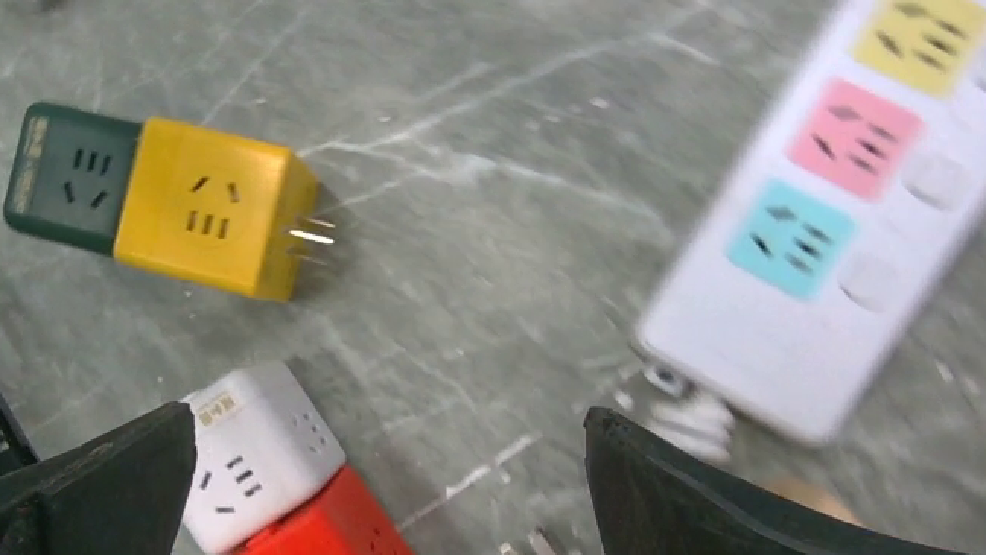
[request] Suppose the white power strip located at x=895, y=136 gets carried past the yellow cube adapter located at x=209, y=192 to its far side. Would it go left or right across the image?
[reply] left
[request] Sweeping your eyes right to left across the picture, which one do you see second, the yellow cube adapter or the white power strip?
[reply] the yellow cube adapter
